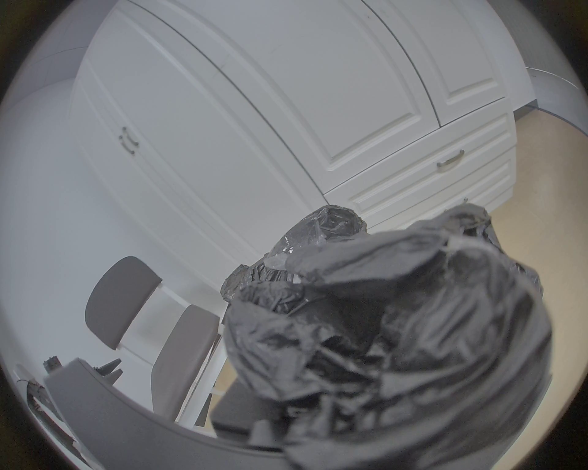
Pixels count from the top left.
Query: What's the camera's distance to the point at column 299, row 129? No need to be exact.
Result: 35 centimetres
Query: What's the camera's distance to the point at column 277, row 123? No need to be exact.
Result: 34 centimetres
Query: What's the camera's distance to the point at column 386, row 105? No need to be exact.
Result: 28 centimetres
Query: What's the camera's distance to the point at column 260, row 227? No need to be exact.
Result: 54 centimetres
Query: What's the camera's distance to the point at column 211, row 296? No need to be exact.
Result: 101 centimetres
